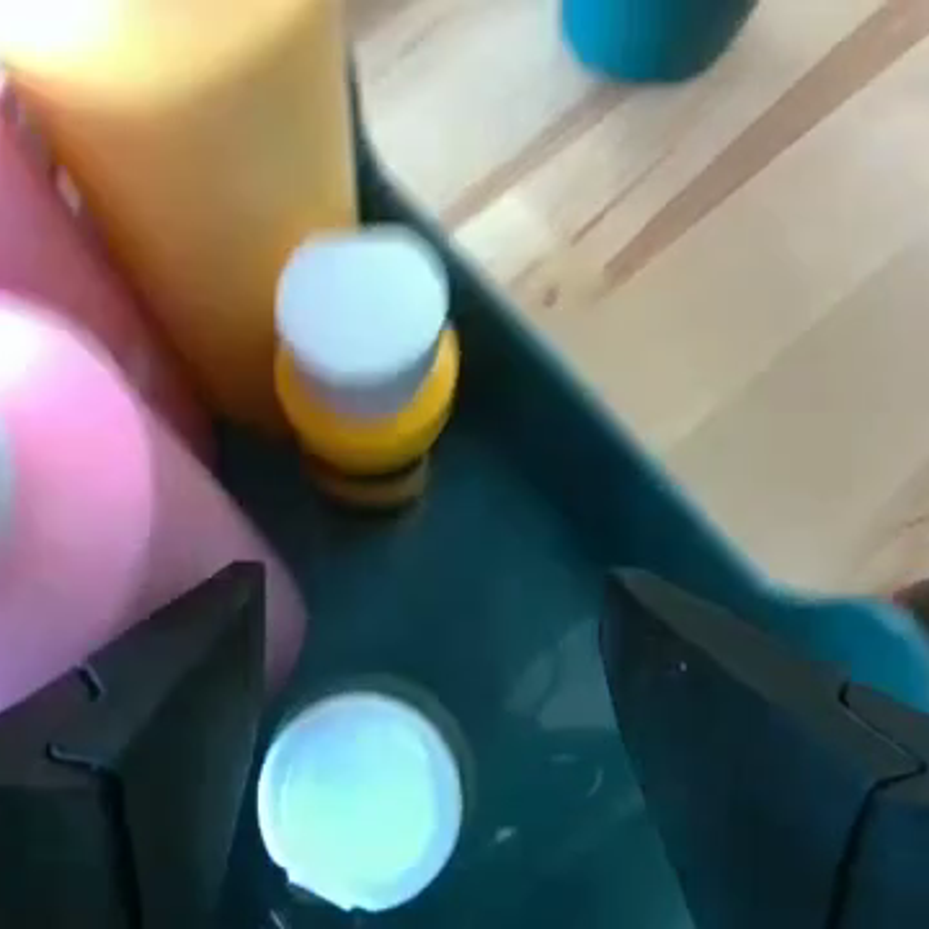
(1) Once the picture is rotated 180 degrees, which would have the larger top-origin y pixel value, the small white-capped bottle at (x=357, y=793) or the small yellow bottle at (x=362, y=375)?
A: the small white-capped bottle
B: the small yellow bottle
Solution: B
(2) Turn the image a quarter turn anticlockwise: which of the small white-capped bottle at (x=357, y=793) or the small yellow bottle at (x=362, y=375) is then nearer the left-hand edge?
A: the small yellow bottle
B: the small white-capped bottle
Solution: A
